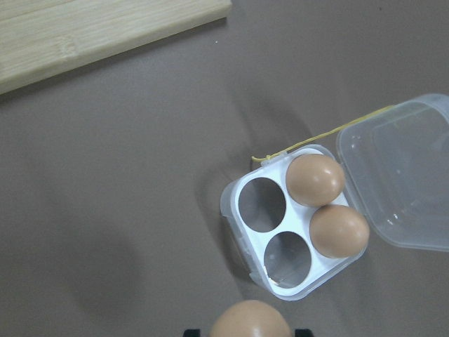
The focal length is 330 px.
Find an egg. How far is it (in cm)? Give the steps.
Position in the image: (339, 231)
Edge pixels: (309, 230), (369, 230)
Span in the image = 369 − 309 = 60 px
True span ≈ 4.4 cm
Distance from the camera = focal length × true span / span in the image = 330 × 4.4 / 60 = 24.2 cm
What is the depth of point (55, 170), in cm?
23.8
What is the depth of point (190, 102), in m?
0.280
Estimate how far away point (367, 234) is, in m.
0.251
